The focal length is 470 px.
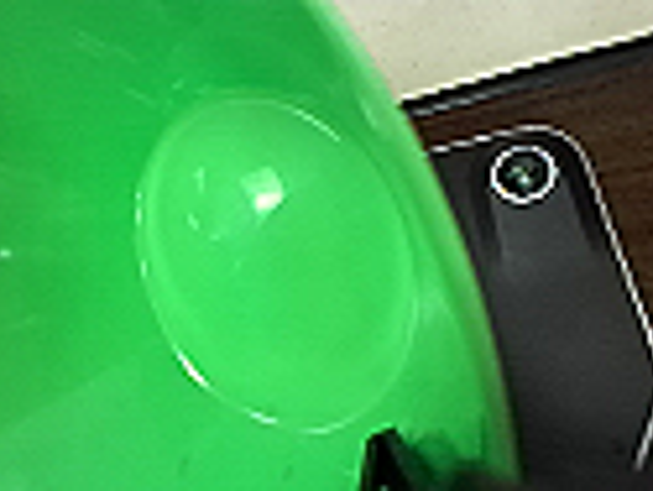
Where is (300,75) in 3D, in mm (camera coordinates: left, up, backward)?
(7, 47, -130)

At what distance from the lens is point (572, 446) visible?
367 millimetres

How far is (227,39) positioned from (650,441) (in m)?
0.401

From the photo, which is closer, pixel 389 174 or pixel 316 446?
pixel 389 174

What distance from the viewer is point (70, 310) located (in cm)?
17.7

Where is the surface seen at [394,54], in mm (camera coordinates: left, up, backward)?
(-105, 296, -728)

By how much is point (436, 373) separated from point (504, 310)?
31.4 centimetres

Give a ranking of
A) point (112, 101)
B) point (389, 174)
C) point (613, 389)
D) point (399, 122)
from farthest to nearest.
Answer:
point (613, 389), point (112, 101), point (389, 174), point (399, 122)

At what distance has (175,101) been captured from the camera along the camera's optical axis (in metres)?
0.162

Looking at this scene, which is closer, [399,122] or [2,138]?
[399,122]

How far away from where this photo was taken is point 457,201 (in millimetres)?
458

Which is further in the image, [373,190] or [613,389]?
[613,389]

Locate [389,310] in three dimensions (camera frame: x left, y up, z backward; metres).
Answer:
(-0.019, -0.020, -0.146)

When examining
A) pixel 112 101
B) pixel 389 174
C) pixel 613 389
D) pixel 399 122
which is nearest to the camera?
pixel 399 122

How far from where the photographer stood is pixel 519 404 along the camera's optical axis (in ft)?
1.282

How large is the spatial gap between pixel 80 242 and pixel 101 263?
0.011m

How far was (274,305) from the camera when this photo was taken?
6.45 inches

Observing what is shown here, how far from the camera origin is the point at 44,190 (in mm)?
171

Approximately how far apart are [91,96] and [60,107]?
12 millimetres

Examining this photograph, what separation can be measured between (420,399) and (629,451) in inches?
12.39

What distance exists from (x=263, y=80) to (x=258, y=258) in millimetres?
58

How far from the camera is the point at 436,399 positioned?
0.125 m

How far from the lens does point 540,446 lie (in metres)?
0.376
